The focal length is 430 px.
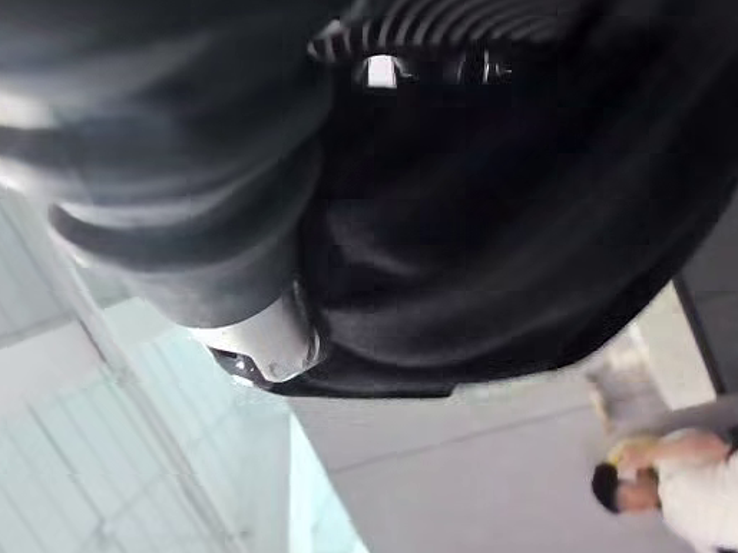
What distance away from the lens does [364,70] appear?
0.191ft

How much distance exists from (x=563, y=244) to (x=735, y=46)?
0.114 feet

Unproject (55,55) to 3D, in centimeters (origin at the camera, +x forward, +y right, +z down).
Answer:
(3.2, -2.3, -1.7)

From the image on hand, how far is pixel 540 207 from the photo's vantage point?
0.220ft

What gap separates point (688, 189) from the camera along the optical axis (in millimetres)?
70

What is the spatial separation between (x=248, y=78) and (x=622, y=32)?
0.053 meters

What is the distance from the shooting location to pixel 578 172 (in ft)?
0.218

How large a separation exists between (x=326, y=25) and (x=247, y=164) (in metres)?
0.016

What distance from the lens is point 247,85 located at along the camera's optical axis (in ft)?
0.133

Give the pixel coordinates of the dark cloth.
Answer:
[518, 212]

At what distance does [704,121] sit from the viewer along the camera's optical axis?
2.73 inches

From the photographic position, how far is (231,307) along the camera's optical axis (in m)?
0.069

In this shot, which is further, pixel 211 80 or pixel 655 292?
pixel 655 292

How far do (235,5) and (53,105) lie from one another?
0.058 feet

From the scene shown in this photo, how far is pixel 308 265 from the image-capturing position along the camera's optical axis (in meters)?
0.072

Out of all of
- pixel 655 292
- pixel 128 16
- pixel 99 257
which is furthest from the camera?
pixel 655 292

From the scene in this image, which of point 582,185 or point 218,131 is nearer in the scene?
point 218,131

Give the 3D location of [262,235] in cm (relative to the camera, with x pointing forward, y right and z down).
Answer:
(5.8, -1.4, -0.5)
